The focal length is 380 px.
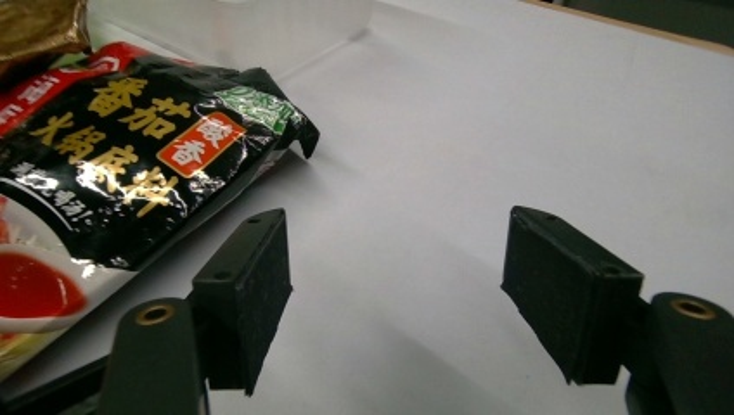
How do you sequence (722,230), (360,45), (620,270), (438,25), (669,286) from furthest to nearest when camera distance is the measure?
(438,25)
(360,45)
(722,230)
(669,286)
(620,270)

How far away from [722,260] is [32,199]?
10.58 inches

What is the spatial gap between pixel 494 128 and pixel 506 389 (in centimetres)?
14.4

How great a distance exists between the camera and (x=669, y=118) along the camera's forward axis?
229 millimetres

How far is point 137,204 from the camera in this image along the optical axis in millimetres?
132

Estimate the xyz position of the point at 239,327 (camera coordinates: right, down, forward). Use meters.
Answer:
(-0.023, 0.022, 0.068)

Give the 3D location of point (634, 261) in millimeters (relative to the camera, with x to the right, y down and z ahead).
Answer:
(112, 23, 156)

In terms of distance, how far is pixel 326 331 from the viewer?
13.2 cm

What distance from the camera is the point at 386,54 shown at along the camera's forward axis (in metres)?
0.273

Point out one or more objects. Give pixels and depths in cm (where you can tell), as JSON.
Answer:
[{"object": "clear bin", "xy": [262, 26]}, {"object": "black bag", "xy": [130, 165], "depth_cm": 13.9}]

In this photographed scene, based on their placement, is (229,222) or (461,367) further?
(229,222)

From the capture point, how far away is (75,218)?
0.127 m

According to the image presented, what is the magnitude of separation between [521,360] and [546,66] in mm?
222

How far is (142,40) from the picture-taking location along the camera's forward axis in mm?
277

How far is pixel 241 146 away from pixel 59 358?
95 mm

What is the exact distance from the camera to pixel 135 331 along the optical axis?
61 millimetres

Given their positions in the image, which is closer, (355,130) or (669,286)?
(669,286)

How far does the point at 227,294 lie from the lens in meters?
0.067
